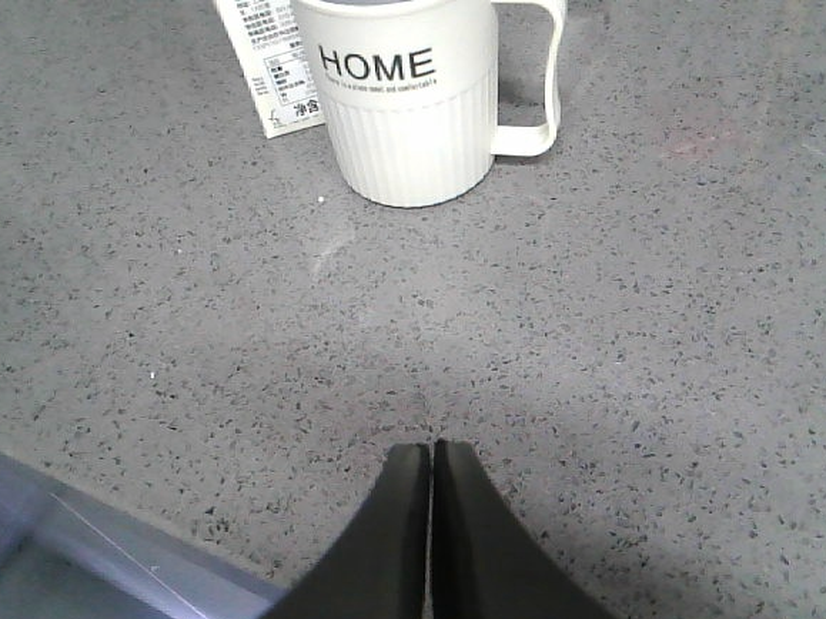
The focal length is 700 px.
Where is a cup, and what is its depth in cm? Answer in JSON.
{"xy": [403, 72], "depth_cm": 26.3}
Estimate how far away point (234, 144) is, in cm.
36.3
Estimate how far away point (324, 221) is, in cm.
32.1
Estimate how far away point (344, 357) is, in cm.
27.2
